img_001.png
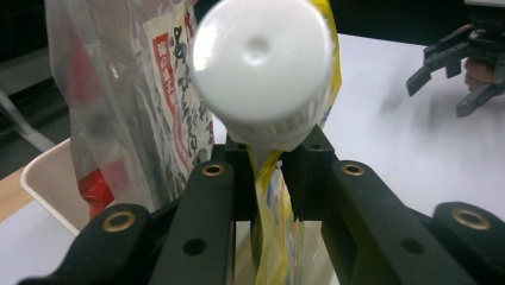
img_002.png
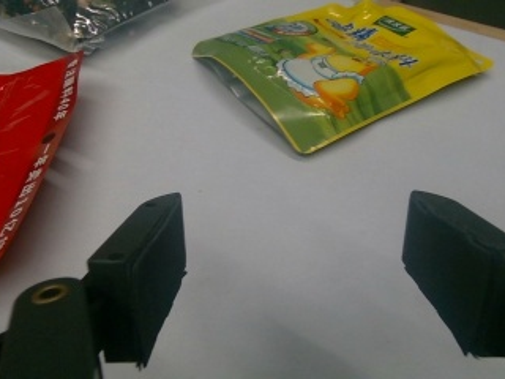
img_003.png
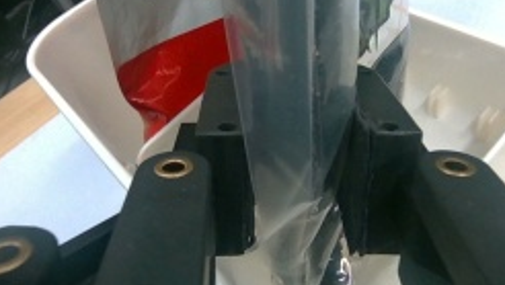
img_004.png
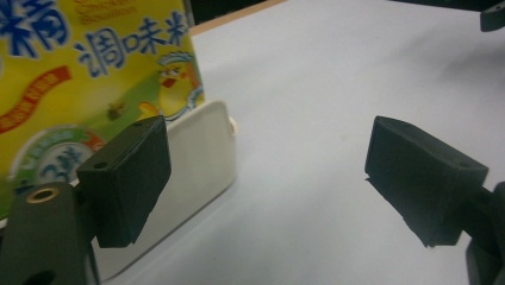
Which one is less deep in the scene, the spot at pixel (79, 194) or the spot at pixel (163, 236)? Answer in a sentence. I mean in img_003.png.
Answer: Measured from the camera, the closer of the spot at pixel (79, 194) and the spot at pixel (163, 236) is the spot at pixel (163, 236).
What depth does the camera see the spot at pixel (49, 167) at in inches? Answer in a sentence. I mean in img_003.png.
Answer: The camera's distance to the spot at pixel (49, 167) comes out to 11.1 inches.
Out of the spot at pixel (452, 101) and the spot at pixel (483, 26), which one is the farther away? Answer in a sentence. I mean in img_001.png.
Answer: Measured from the camera, the farther of the spot at pixel (452, 101) and the spot at pixel (483, 26) is the spot at pixel (452, 101).
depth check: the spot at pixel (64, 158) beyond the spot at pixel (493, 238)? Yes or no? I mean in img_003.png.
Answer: Yes.
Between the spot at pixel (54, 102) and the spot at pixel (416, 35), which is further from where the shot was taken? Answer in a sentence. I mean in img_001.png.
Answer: Measured from the camera, the farther of the spot at pixel (416, 35) and the spot at pixel (54, 102) is the spot at pixel (54, 102).
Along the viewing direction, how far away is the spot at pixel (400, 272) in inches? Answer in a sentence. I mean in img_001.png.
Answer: Along the camera's viewing axis, the spot at pixel (400, 272) is 1.8 inches out.
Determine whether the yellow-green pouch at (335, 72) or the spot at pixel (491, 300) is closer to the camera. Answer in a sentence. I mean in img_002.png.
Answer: Looking at the yellow-green pouch at (335, 72) and the spot at pixel (491, 300), what sits nearer the lens is the spot at pixel (491, 300).
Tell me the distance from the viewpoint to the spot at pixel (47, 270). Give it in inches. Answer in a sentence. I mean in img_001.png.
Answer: The distance from the camera to the spot at pixel (47, 270) is 9.4 inches.
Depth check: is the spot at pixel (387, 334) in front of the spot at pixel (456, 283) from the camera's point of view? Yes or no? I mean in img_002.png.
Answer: No.
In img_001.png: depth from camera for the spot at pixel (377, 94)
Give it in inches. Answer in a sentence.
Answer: The camera is separated from the spot at pixel (377, 94) by 17.0 inches.
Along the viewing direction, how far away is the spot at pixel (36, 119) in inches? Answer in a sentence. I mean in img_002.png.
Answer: The estimated depth of the spot at pixel (36, 119) from the camera is 7.5 inches.
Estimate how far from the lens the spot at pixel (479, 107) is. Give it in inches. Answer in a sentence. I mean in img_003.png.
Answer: The camera is separated from the spot at pixel (479, 107) by 7.7 inches.
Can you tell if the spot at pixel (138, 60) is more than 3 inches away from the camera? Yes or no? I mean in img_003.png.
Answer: Yes.
